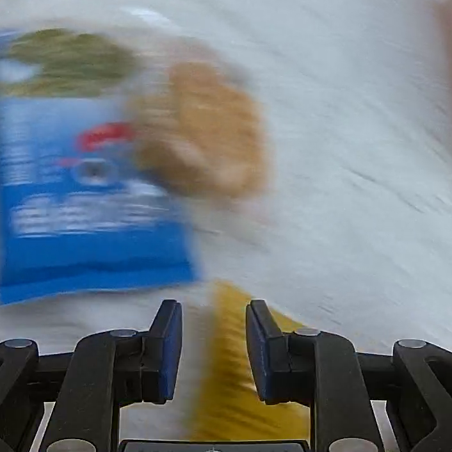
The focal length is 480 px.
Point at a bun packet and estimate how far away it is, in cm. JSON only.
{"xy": [203, 132], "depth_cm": 21.2}
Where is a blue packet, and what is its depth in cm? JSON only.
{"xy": [80, 171], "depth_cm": 19.7}
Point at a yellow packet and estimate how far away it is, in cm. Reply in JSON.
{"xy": [219, 381], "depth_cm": 19.3}
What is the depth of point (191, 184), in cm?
20.9
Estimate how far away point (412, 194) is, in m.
0.284
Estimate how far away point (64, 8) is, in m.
0.253
